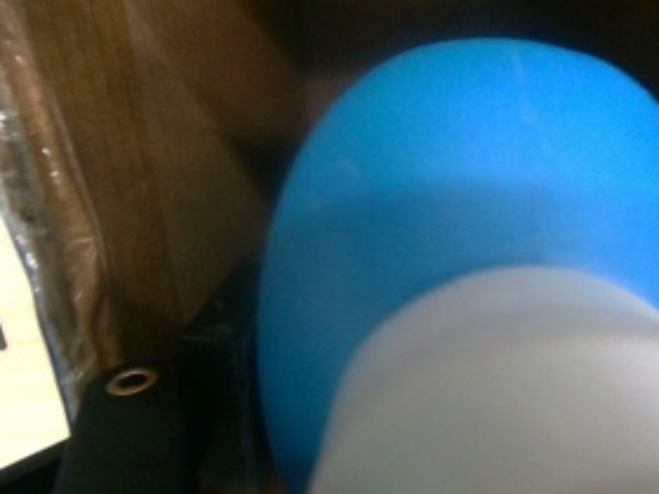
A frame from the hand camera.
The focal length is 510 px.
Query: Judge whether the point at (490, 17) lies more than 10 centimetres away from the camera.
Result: Yes.
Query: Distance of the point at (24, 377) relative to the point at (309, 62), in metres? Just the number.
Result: 0.221
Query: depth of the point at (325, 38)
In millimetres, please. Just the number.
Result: 203
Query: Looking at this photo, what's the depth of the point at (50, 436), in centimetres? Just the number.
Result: 29.4
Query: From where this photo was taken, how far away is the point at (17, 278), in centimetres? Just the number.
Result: 26.6
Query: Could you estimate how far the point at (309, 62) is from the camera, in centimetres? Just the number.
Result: 20.4
